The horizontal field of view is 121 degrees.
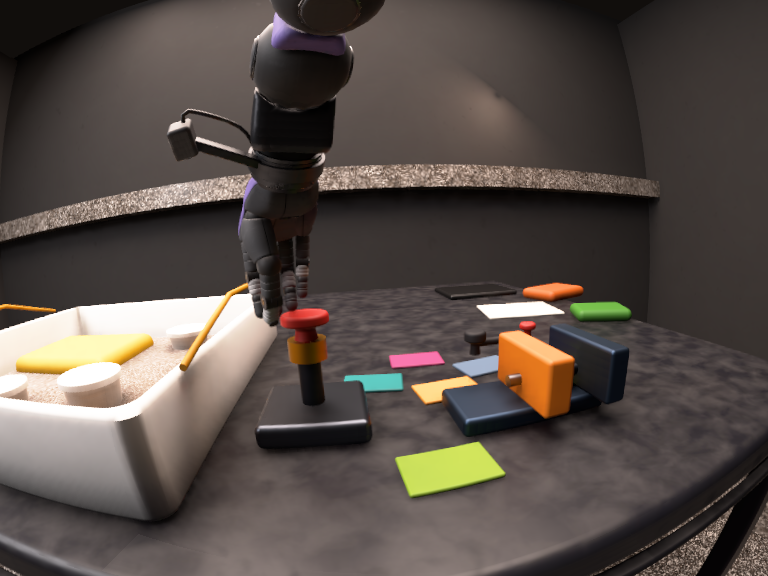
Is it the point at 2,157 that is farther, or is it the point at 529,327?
the point at 2,157

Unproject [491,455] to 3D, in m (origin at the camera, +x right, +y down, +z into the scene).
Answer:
(0.101, 0.157, 0.306)

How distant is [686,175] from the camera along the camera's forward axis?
1505 millimetres

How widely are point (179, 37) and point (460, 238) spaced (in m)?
1.850

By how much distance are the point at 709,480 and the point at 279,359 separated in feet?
2.116

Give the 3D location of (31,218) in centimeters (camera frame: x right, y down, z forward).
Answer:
(-192.3, -37.9, 129.4)

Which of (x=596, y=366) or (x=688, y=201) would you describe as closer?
(x=596, y=366)

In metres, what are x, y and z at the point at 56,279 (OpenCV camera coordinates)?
(-1.839, -0.048, 1.459)

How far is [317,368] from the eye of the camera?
37.7 cm

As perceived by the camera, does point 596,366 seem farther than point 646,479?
Yes

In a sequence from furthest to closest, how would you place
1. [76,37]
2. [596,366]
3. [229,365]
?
[76,37], [229,365], [596,366]

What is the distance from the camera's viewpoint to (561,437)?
316 mm

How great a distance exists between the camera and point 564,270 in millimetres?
1824

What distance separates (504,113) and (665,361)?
1.605 m

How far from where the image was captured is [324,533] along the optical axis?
0.715ft

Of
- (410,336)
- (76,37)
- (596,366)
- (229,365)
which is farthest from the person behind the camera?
(76,37)

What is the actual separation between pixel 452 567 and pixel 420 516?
57 millimetres

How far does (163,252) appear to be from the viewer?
154.4 centimetres

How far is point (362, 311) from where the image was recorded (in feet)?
3.418

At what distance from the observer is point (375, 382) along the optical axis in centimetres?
49.8

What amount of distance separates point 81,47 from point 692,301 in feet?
12.788

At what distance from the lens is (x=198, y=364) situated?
32.7 centimetres

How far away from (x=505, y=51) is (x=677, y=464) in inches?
81.29
